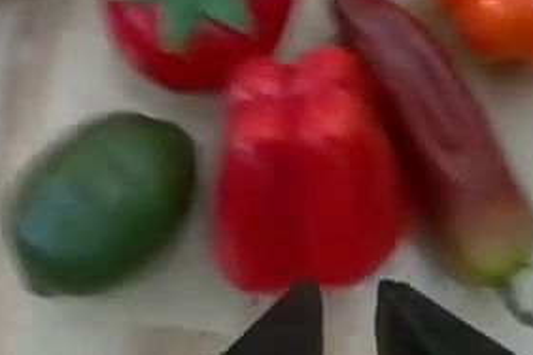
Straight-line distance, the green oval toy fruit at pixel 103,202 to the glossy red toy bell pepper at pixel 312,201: 68 millimetres.
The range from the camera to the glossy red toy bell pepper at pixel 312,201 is 179 millimetres.
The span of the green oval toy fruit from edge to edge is 69 millimetres.
